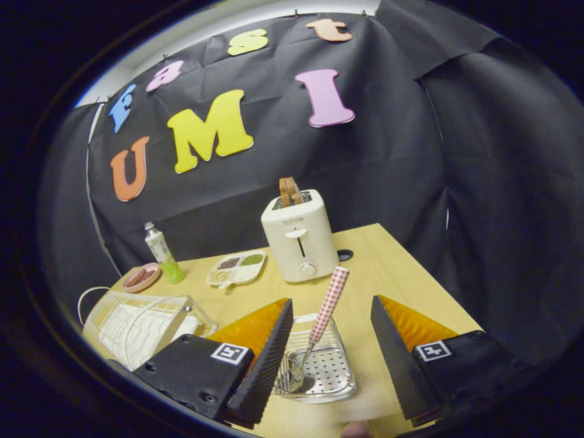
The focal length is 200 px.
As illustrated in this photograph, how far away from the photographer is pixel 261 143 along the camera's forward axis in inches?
25.20

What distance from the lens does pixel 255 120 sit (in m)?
0.618

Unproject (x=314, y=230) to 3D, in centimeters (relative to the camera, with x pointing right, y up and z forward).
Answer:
(4.1, -2.5, 35.6)

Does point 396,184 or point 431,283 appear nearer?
point 431,283

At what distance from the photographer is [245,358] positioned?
64mm

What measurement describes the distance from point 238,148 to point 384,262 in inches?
24.46

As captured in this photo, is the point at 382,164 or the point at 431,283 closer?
the point at 431,283

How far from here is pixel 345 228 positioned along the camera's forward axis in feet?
2.327

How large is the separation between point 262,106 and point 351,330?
782mm

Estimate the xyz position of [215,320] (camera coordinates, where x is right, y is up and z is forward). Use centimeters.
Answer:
(-16.3, -22.0, 31.1)

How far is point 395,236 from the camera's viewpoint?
27.80 inches

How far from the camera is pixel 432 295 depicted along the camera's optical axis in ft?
0.773

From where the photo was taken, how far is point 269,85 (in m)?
0.576

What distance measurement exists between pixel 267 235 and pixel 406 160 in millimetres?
603

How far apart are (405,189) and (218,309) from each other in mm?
750

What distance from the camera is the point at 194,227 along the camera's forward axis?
2.368ft

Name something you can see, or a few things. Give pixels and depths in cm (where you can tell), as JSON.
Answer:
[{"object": "white wire dish rack", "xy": [132, 326]}, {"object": "white toaster", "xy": [300, 240], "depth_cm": 36.3}, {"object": "spoon", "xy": [326, 307]}, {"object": "small pink plate", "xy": [141, 277]}, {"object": "clear perforated basket", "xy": [326, 378]}, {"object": "green-bottomed bottle", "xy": [163, 254]}]

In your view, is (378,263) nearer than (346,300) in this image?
No
